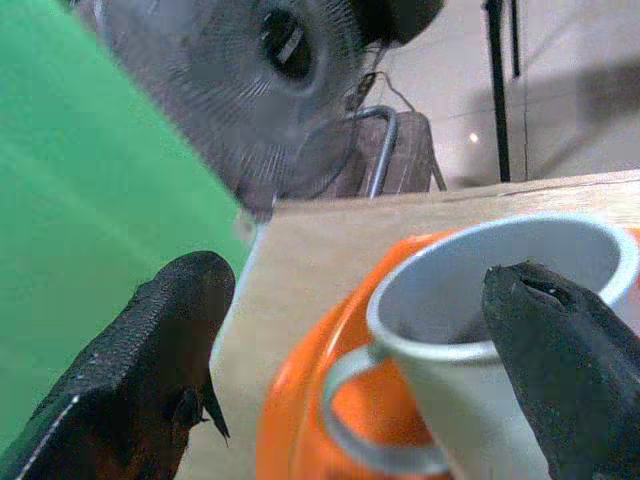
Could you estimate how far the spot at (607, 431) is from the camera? 6.2 centimeters.
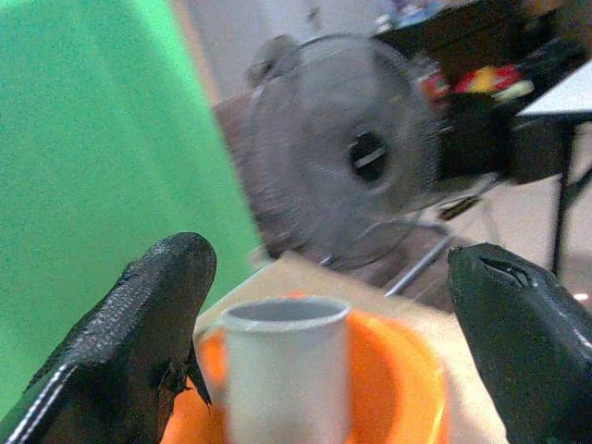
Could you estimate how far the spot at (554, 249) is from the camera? 79.6 centimeters.
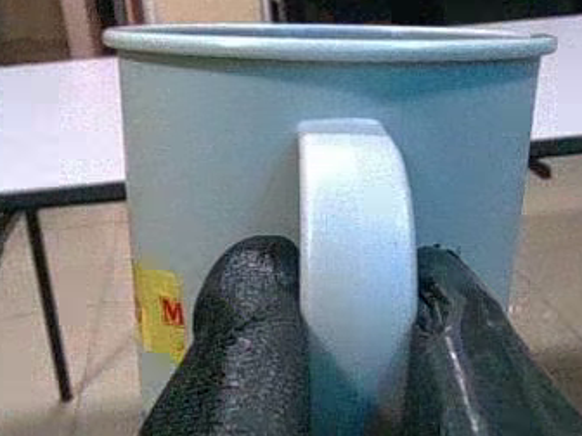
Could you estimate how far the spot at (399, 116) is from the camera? 9.9 centimeters.
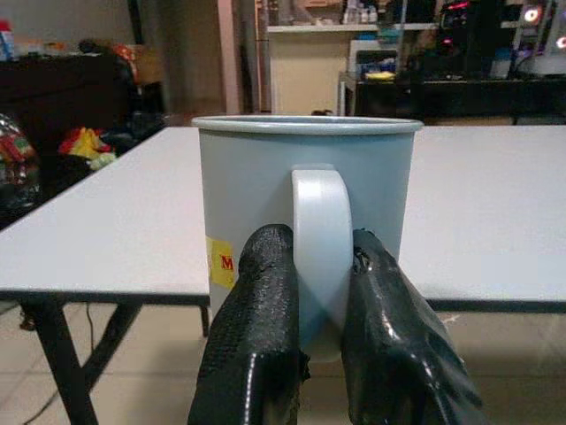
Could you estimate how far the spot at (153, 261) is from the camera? 35.4 centimeters.
